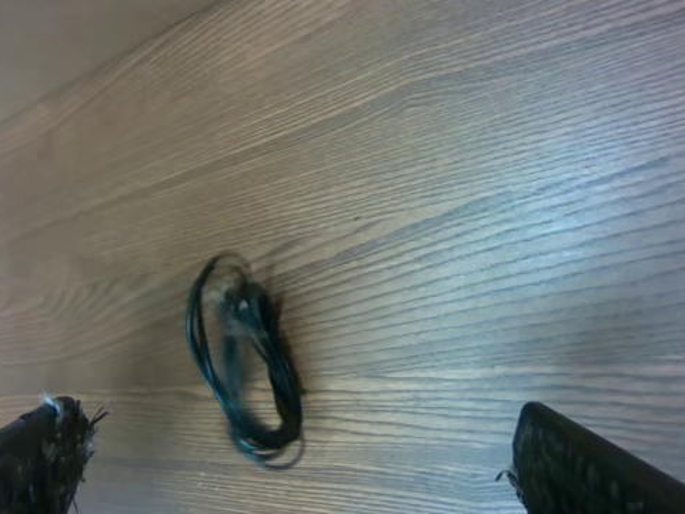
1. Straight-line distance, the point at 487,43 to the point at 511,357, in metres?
0.226 m
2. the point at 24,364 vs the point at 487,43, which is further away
the point at 24,364
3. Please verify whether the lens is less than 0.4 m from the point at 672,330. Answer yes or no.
yes
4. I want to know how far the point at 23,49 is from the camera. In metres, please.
0.473 m
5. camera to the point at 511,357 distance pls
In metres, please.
0.328 m
